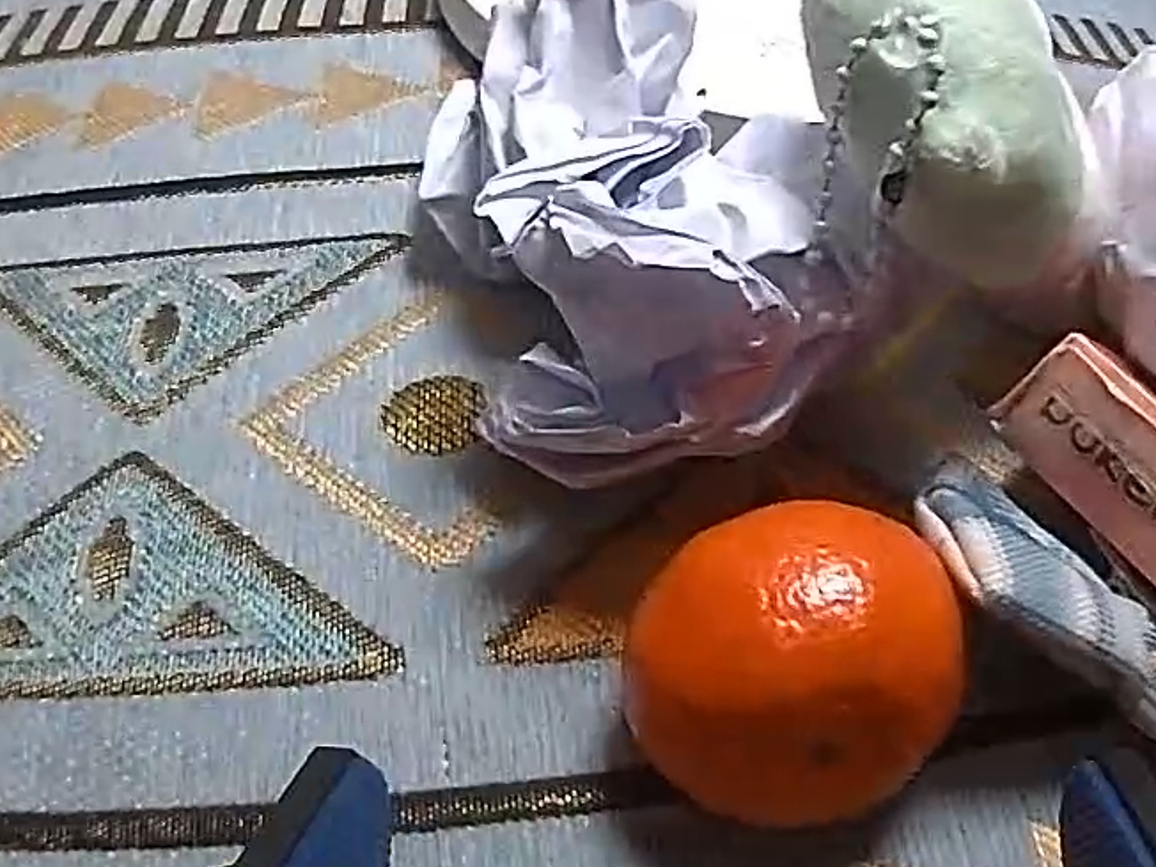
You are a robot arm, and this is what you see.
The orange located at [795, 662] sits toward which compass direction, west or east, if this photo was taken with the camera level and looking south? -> west
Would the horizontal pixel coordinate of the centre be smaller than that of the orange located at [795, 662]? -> yes
